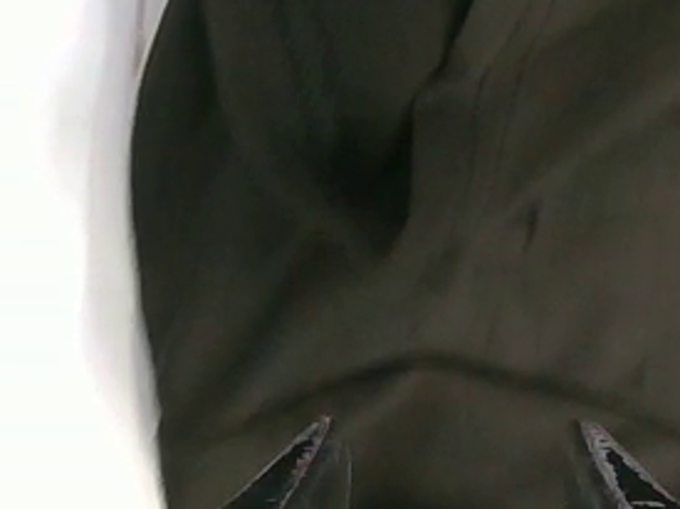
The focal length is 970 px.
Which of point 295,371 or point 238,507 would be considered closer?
point 238,507

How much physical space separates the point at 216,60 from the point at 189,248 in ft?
0.113

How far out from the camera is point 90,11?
0.185m

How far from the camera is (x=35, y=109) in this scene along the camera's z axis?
0.627 feet

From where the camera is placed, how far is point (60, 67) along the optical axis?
188mm

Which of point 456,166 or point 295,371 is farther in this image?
point 295,371

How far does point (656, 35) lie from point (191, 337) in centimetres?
9.9

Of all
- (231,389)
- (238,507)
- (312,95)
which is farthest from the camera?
(231,389)

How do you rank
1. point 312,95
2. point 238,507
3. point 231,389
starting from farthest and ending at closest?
point 231,389, point 312,95, point 238,507

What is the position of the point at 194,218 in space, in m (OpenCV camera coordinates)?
(-0.025, -0.006, 0.175)

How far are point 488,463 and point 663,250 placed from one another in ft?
0.190

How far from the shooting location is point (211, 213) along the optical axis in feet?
0.571

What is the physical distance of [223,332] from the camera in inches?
7.26

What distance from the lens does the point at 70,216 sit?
19.6cm

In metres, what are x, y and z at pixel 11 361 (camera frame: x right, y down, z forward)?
(-0.067, 0.023, 0.206)

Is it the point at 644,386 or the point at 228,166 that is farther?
the point at 644,386

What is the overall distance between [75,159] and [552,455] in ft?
0.371

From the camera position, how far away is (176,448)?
19.2 centimetres

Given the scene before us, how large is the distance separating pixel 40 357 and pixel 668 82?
0.135m

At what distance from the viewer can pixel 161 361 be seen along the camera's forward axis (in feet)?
0.620

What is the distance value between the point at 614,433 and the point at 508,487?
26mm

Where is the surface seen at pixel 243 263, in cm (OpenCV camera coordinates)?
(-1.7, 0.2, 17.7)

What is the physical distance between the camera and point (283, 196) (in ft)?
0.539
